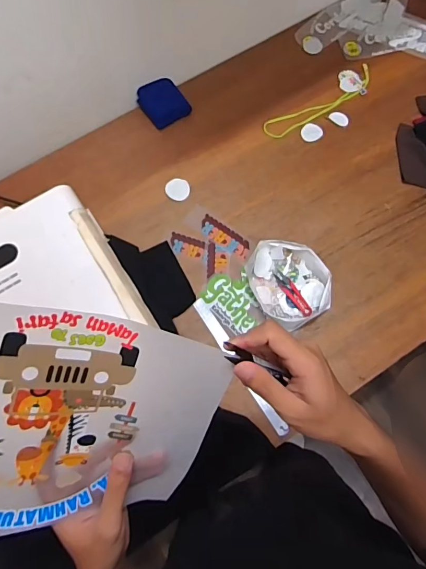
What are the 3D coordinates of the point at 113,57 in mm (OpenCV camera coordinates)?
(-246, -564, 962)

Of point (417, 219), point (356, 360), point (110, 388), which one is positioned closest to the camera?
point (110, 388)

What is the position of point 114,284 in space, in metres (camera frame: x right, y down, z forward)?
(-0.181, 0.000, 0.715)

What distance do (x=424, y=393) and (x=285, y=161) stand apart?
1.13 meters

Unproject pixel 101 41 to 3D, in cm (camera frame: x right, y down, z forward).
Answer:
(-26.7, -58.0, 92.5)

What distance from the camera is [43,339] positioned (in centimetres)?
27.6

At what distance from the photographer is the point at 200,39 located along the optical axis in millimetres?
1003

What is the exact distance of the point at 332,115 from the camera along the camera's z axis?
1.02m

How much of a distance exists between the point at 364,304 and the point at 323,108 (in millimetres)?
539

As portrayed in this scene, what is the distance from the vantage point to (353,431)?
0.33 meters

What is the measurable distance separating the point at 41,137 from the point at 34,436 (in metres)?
0.91

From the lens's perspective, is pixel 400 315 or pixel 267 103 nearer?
pixel 400 315

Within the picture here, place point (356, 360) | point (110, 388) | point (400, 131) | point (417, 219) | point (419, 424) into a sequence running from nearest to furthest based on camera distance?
point (110, 388)
point (356, 360)
point (417, 219)
point (400, 131)
point (419, 424)

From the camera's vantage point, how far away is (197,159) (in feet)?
3.30

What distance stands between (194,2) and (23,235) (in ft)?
2.28

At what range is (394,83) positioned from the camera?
1.06 meters

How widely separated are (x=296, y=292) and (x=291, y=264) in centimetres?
7.6

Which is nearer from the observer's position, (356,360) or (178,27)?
(356,360)

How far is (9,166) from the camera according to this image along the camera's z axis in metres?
1.01

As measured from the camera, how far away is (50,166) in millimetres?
1023

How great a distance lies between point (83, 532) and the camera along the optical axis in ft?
1.11

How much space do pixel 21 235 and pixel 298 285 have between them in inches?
22.80
